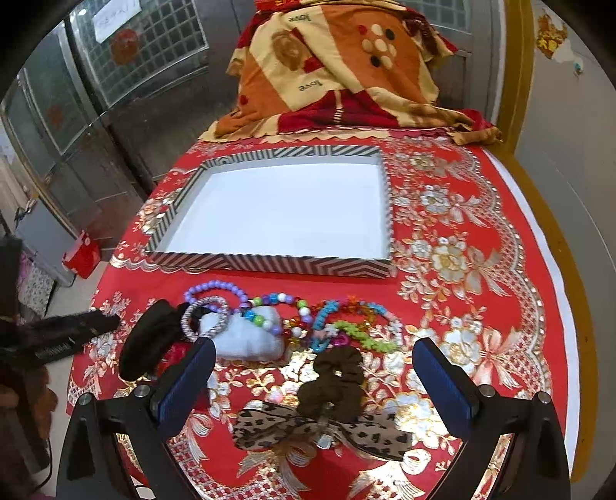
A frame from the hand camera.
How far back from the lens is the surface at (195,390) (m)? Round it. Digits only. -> 0.08
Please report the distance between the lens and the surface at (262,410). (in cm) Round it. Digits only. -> 18
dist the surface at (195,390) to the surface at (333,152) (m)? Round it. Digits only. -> 0.38
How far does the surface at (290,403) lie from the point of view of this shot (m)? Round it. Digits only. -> 0.19
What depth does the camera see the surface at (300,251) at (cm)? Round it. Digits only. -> 28
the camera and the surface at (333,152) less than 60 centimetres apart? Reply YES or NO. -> YES
